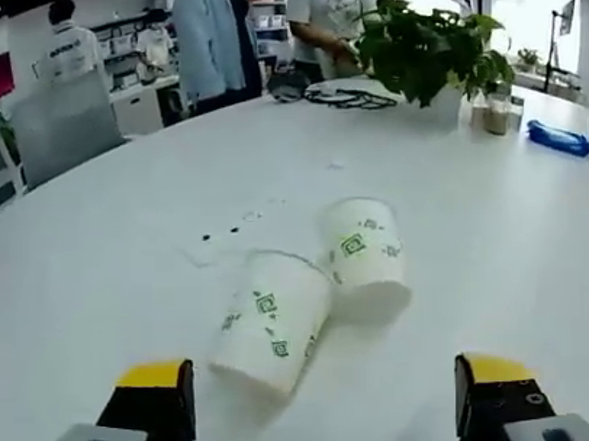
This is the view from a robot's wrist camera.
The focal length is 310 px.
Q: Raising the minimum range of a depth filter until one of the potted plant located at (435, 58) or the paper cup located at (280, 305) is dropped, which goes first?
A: The paper cup
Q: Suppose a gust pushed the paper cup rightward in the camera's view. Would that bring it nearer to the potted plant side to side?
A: Yes
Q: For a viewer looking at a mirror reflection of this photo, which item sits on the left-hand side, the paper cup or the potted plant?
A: The potted plant
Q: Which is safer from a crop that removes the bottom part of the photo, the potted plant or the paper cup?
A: The potted plant
